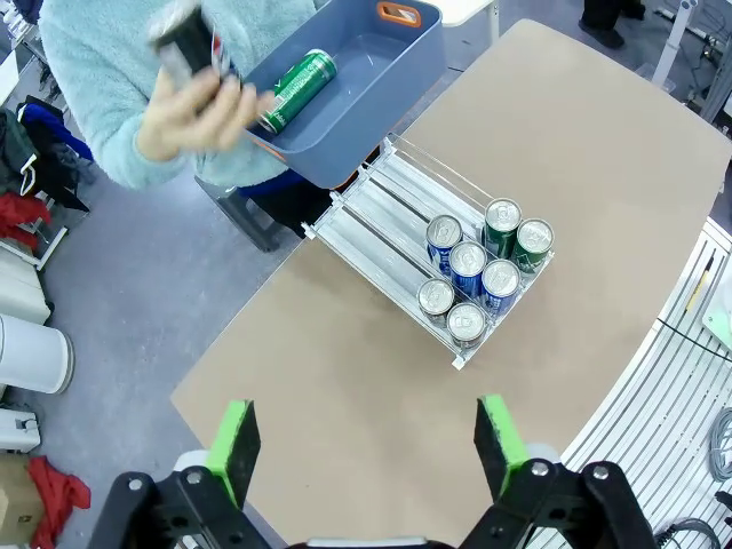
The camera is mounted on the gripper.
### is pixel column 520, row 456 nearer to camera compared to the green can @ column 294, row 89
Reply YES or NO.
YES

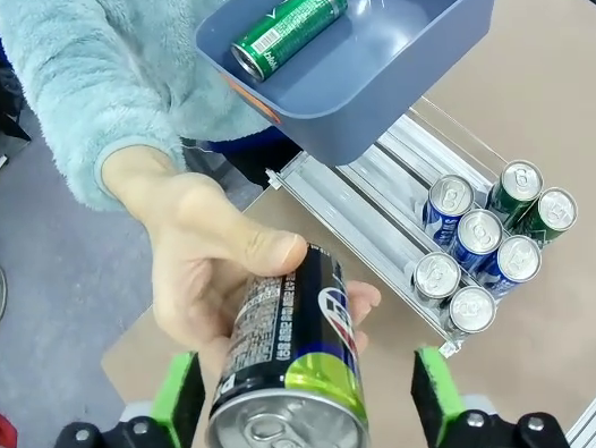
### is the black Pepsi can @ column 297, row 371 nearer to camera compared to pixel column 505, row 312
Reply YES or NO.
YES

